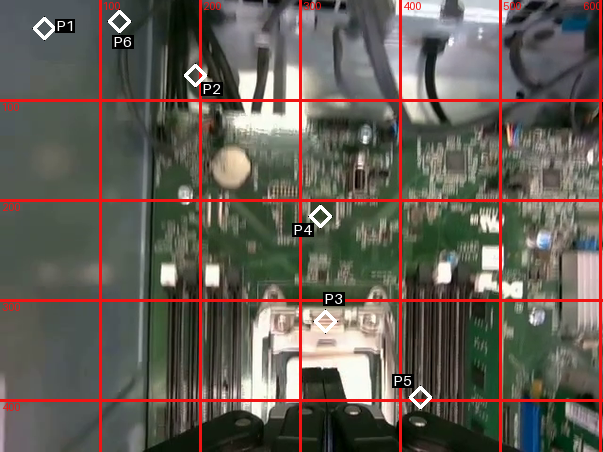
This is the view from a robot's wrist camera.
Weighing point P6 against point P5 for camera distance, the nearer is point P6.
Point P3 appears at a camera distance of 19.2 cm.
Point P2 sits 21.1 cm from the camera.
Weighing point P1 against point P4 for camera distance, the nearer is point P1.
